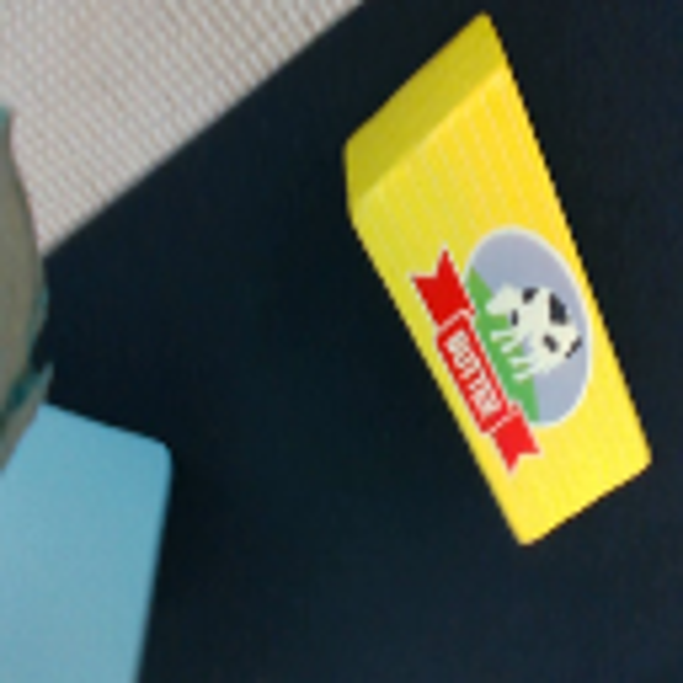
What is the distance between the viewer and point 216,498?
0.195 m

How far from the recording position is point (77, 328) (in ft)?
0.548

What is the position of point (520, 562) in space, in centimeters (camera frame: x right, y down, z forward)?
(5.8, 5.2, 21.3)

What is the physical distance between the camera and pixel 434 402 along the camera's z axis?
0.605 feet

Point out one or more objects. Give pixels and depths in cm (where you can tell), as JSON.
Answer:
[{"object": "whole butter", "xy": [498, 306], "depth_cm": 14.5}, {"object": "pale blue milk", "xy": [66, 573]}]

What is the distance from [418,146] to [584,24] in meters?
0.044

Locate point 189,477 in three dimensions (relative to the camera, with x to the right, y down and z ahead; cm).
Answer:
(-4.4, 2.8, 19.0)

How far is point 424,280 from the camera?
0.462 feet

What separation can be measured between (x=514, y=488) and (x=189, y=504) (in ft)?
0.309

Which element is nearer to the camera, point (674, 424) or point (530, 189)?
point (530, 189)

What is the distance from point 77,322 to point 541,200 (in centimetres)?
11.4

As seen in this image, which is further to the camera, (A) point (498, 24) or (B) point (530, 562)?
(B) point (530, 562)

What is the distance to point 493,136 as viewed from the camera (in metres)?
0.128

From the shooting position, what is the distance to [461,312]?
14.5 centimetres

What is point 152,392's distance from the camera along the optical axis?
177 mm

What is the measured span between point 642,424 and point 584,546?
0.040 metres

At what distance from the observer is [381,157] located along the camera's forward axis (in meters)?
0.134
